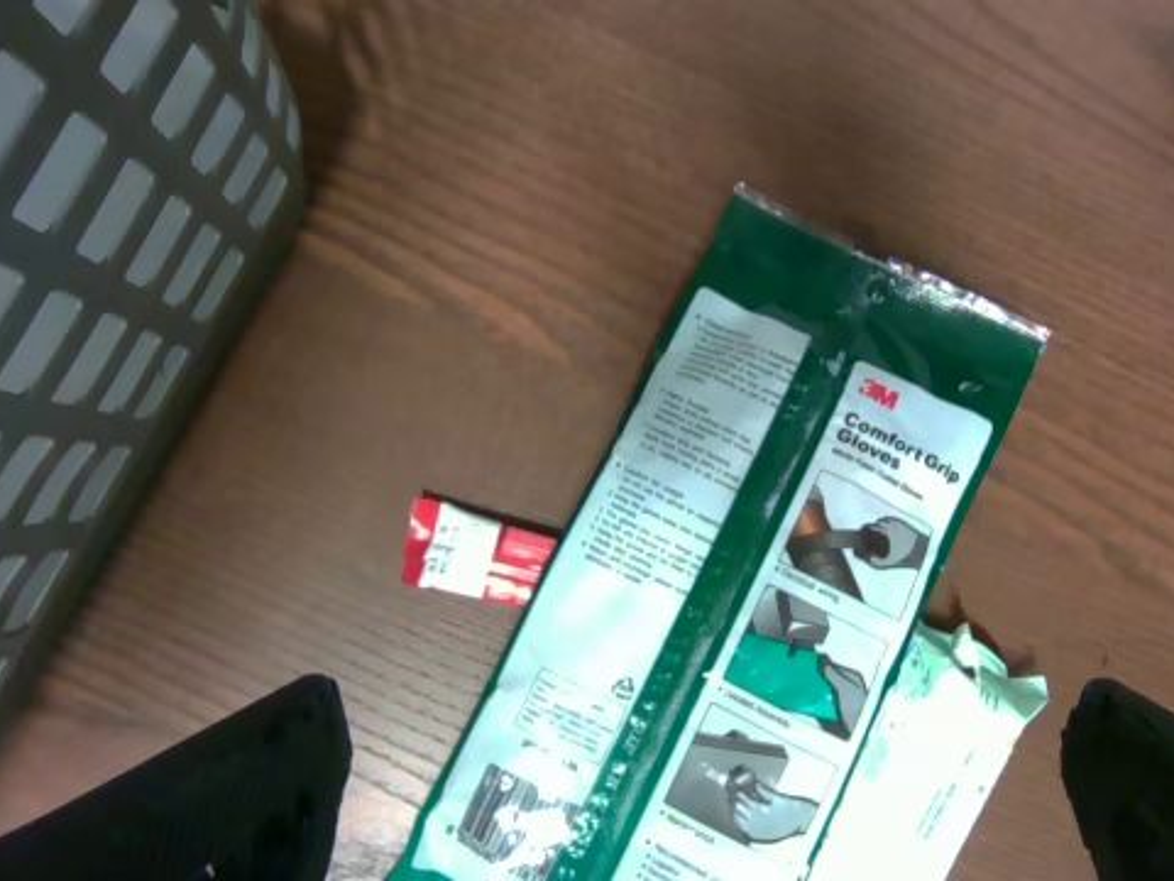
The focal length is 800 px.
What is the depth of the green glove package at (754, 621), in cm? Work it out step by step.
True size ≈ 13.7 cm
Edges: (569, 529), (899, 694)
Apparent size = √((899 − 569)² + (694 − 529)²) = 369 px
Distance = focal length × true size / apparent size = 800 × 13.7 / 369 = 29.7 cm
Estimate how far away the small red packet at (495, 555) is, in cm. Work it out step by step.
True size ≈ 5.3 cm
Edges: (407, 538), (544, 565)
Apparent size = √((544 − 407)² + (565 − 538)²) = 140 px
Distance = focal length × true size / apparent size = 800 × 5.3 / 140 = 30.3 cm
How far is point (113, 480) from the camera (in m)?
0.252
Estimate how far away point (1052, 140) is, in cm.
36.2
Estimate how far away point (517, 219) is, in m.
0.326
